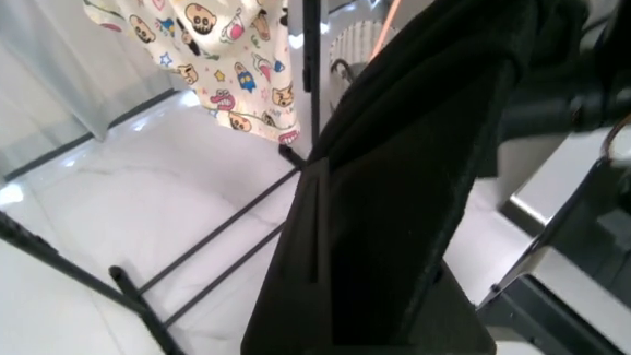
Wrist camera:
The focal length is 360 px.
- measured depth of the spot at pixel 532,297: 422 millimetres.
- camera range to the spot at pixel 340,39: 1108 millimetres.
- sensor-to-spot at pixel 253,281 distance: 1096 millimetres.
- camera depth of the spot at pixel 6,16: 1006 millimetres.
- depth order the spot at pixel 81,294 vs the spot at pixel 34,209 - farther: The spot at pixel 34,209.
- measured depth of the spot at pixel 277,58: 581 millimetres.
